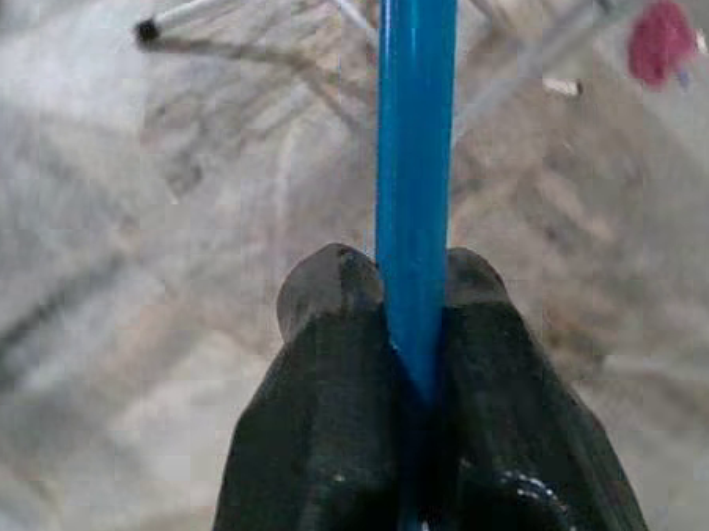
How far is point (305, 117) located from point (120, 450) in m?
0.514

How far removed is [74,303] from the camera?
0.746 m

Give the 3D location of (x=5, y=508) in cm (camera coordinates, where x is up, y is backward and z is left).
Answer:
(-25.3, -66.5, 36.5)

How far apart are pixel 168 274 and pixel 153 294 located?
32mm

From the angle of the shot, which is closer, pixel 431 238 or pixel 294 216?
pixel 431 238

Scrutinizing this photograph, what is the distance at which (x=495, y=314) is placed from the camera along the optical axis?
2.81 inches

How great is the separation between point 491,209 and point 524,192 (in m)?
0.077

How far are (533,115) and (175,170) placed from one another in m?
0.625

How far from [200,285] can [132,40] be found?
358mm

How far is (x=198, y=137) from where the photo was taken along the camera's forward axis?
0.861m

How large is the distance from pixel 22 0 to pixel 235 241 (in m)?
0.428

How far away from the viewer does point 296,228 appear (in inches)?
34.52

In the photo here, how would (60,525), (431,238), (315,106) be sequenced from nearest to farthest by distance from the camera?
(431,238) < (60,525) < (315,106)

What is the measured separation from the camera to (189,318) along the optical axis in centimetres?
79.3

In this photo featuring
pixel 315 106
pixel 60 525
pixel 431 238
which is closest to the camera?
pixel 431 238

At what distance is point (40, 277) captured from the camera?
0.741 metres

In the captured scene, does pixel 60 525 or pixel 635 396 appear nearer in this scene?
pixel 60 525

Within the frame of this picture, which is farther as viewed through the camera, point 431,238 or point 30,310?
point 30,310

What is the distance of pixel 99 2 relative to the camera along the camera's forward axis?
2.827 ft

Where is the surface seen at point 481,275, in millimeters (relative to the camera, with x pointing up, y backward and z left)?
(-1, -82, -16)

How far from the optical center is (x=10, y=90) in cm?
79.1

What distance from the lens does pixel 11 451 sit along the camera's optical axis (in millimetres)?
680

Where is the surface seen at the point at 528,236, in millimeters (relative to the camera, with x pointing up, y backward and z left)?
(47, -1019, -275)
